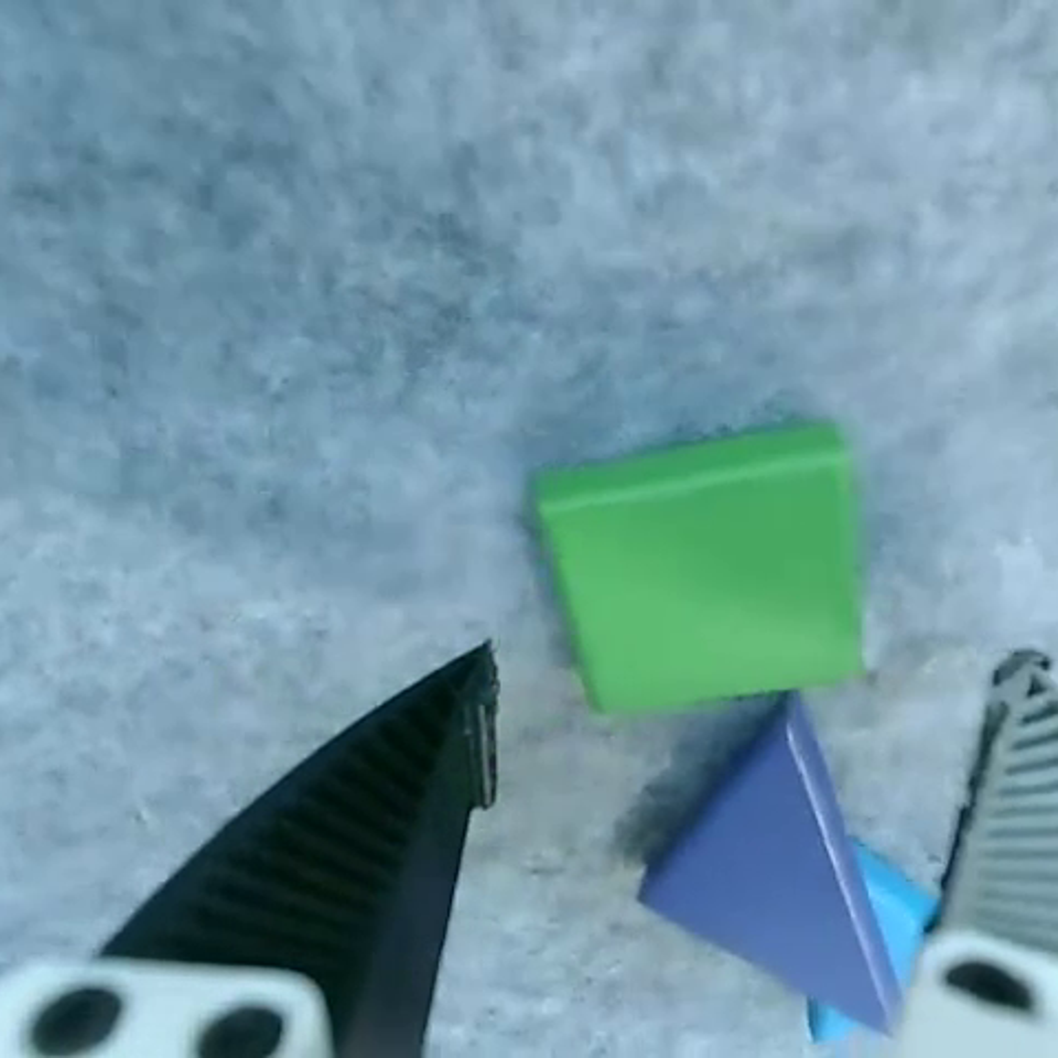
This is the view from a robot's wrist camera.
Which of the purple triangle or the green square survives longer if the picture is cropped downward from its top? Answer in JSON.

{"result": "the purple triangle"}

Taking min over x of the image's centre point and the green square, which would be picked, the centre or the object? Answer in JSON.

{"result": "the centre"}

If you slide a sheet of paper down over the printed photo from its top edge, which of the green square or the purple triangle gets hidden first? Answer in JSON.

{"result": "the green square"}

